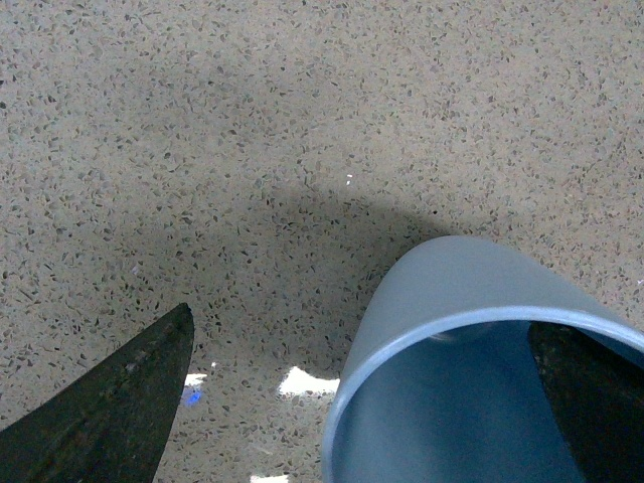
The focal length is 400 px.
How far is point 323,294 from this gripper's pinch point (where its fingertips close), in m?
0.07

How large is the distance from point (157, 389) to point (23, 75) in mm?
155

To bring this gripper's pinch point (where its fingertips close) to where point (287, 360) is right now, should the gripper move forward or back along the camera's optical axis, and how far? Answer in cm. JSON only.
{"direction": "forward", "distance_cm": 7.1}

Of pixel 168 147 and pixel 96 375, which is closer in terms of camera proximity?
pixel 96 375

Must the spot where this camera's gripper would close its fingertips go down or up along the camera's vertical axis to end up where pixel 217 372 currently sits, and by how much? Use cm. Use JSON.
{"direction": "down", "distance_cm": 3.1}

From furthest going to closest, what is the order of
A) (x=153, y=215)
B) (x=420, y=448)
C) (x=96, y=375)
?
1. (x=153, y=215)
2. (x=420, y=448)
3. (x=96, y=375)

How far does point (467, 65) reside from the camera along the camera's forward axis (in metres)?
0.19

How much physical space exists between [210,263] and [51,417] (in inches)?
4.25

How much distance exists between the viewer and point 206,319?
0.552 feet

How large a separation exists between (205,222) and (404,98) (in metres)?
0.11

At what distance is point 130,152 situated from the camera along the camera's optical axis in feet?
0.55

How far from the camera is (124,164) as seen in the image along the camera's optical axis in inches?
6.54

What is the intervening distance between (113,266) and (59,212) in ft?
0.10

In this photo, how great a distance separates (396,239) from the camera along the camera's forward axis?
0.18 metres

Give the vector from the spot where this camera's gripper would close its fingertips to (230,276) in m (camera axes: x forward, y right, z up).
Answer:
(0.069, -0.047, 0.009)

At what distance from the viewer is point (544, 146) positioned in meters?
0.19

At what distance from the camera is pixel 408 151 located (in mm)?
183

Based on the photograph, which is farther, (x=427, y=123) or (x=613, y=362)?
(x=427, y=123)

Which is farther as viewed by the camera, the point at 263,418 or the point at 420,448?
the point at 263,418

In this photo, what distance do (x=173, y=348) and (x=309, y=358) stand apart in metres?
0.10

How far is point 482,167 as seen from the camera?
0.19 m

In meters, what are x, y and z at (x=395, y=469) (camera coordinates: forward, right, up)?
(0.111, 0.021, -0.062)

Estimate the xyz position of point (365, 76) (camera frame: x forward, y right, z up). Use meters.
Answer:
(0.183, 0.020, 0.078)

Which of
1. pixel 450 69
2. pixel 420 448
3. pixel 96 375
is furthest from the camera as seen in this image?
pixel 450 69

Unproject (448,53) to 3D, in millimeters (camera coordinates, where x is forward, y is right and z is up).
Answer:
(189, 60, 92)

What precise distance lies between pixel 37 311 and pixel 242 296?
8.0 centimetres

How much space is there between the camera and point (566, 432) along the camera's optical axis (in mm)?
88
